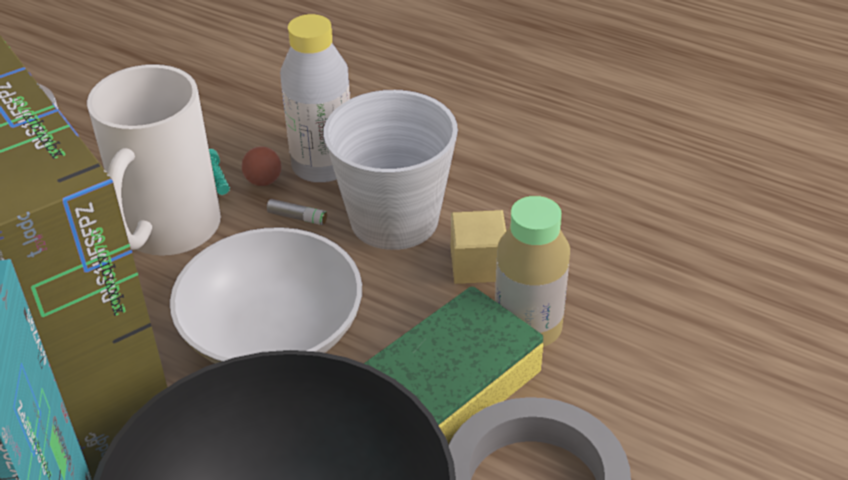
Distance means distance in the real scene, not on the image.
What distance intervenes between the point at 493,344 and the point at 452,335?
0.086 feet

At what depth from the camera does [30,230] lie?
1.733 feet

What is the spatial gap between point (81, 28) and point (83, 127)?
0.151 meters

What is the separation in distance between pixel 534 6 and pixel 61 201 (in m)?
0.607

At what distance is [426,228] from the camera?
2.616ft

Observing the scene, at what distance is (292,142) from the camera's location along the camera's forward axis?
33.18 inches

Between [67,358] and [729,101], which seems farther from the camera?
[729,101]

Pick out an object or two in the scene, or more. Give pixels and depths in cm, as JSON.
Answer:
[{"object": "sponge", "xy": [463, 358], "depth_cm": 68.2}, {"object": "bottle", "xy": [312, 94], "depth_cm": 80.1}]

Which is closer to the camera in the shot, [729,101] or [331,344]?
[331,344]

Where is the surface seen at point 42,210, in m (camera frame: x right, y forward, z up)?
(-0.178, 0.526, 0.014)

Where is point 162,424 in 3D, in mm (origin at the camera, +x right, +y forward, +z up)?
(-143, 615, -101)

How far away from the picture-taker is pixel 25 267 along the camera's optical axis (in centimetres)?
53.9

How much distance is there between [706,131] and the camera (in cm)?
89.6

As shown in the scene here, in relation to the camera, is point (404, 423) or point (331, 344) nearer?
point (404, 423)

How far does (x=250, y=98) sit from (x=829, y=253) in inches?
18.51

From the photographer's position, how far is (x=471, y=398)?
664mm

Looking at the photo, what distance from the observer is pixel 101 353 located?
0.600 m

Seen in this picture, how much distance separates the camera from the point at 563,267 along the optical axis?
693 mm
